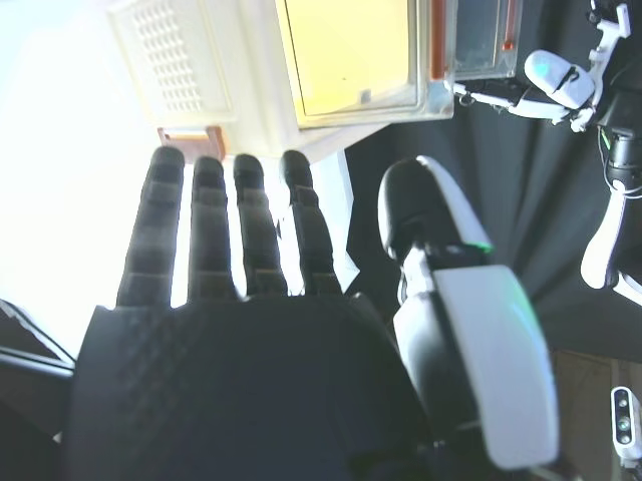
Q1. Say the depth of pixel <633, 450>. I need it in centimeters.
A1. 29.1 centimeters

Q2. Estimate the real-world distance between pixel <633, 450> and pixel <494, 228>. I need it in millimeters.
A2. 801 millimeters

